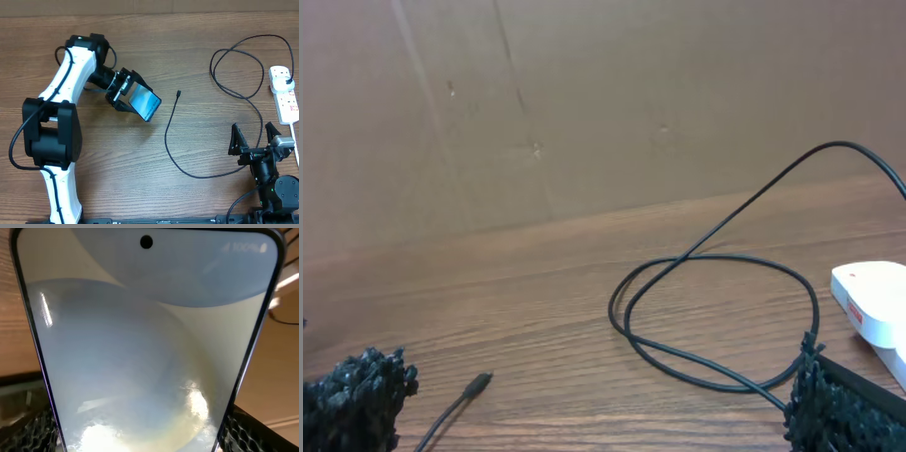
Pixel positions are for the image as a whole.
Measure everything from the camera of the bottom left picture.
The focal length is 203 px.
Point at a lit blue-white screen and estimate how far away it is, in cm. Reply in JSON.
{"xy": [149, 340], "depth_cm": 7.1}
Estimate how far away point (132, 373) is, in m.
0.078
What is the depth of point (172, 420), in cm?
8.6
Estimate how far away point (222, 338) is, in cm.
6.9
